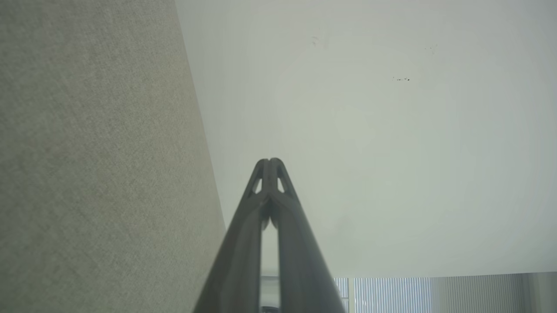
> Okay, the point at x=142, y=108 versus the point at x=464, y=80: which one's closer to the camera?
The point at x=142, y=108, by the look of it.
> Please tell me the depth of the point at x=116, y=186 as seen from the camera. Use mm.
Close to 175 mm.
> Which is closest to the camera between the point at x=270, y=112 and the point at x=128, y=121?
The point at x=128, y=121 is nearer.
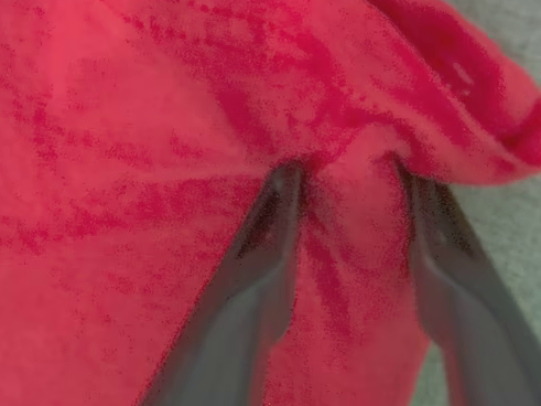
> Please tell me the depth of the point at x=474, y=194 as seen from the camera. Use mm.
Close to 92 mm.
